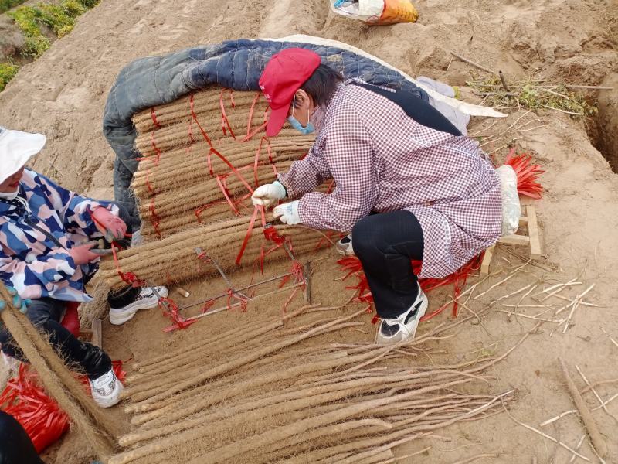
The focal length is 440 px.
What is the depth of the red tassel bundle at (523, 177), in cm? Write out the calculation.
Edge pixels: (513, 150), (535, 199)
True span: about 37.3 cm
Apparent span = sqrt((535 - 513)^2 + (199 - 150)^2) = 54 px
Depth = focal length * true span / apparent span = 440 * 37.3 / 54 = 303.9 cm
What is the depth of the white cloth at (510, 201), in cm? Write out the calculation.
Edge pixels: (506, 165), (511, 234)
True span: about 37.7 cm
Apparent span = sqrt((511 - 506)^2 + (234 - 165)^2) = 69 px
Depth = focal length * true span / apparent span = 440 * 37.7 / 69 = 240.4 cm
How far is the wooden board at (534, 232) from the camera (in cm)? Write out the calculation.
Edge pixels: (532, 205), (536, 258)
True span: about 33.0 cm
Apparent span = sqrt((536 - 532)^2 + (258 - 205)^2) = 53 px
Depth = focal length * true span / apparent span = 440 * 33.0 / 53 = 274.0 cm
